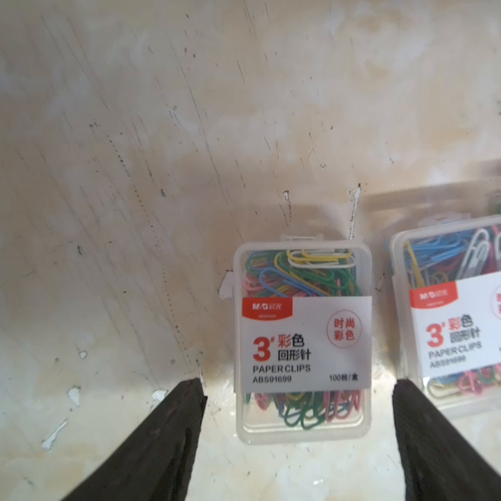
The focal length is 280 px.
Prompt: Need to align with the end case near (310, 334): what's my horizontal and vertical correction in millimeters? Roughly is fine. Say it as you would aloud.
Response: Right: seven millimetres, then up: fifteen millimetres

Prompt: In the approach direction, what's the distance between the fingertips and the end case near (310, 334) in millimeters? Roughly is fine. Say it as you would aloud.
Response: Twelve millimetres

